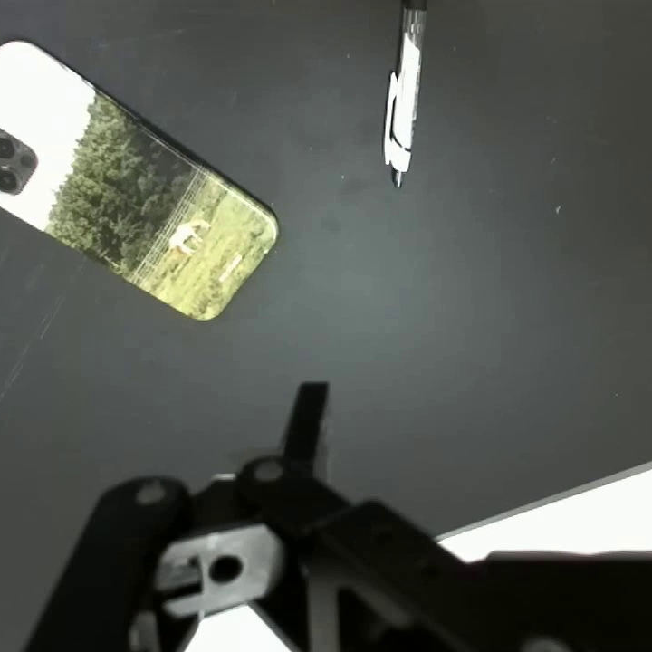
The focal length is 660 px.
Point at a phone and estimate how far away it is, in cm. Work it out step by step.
Location: (48, 150)
Opposite edges: (69, 245), (147, 128)
Size in the image = sqrt((147 - 69)^2 + (245 - 128)^2) = 141 px
Physical size ≈ 7.3 cm
Distance = focal length * physical size / size in the image = 660 * 7.3 / 141 = 34.2 cm
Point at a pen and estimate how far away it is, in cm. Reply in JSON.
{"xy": [407, 78], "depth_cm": 32.9}
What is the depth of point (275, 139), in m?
0.338
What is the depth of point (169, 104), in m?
0.322
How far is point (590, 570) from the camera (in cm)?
9.3
